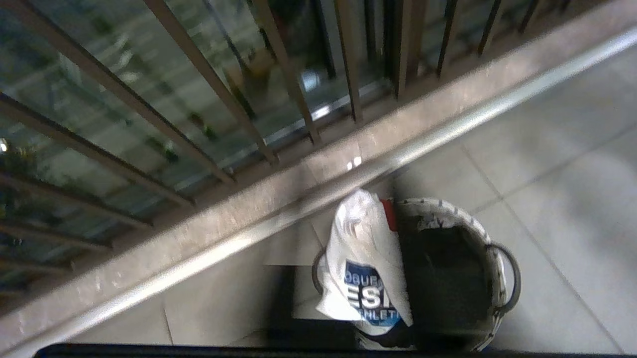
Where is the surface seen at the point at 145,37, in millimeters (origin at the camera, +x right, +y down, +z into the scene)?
(-265, -224, 490)

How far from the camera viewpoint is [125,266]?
899 millimetres

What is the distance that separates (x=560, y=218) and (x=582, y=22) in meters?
0.591

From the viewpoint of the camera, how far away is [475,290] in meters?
0.665

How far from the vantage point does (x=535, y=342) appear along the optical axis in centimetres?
88.3

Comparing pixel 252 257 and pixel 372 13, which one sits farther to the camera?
pixel 252 257

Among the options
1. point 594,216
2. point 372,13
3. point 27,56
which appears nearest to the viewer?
point 27,56

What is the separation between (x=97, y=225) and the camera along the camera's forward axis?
32.00 inches

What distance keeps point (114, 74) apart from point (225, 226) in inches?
19.58

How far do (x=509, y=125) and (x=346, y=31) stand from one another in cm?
74.7

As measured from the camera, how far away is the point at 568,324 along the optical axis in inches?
34.76

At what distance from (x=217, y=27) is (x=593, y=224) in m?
1.119

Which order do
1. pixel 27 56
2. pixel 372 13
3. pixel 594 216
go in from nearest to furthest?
pixel 27 56, pixel 372 13, pixel 594 216

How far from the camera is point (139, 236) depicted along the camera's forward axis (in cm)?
87.8

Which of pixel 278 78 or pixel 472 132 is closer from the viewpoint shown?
pixel 278 78

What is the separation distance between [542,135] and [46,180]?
1.331 metres

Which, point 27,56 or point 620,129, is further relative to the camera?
point 620,129

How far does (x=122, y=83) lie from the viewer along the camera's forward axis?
20.92 inches

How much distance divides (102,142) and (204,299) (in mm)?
682

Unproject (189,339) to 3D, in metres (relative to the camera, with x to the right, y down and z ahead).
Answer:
(-0.429, 0.520, 1.073)

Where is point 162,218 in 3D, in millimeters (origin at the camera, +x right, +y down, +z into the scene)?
(-426, 94, 879)

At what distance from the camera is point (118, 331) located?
111.3 cm

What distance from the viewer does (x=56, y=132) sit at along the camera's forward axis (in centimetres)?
54.5
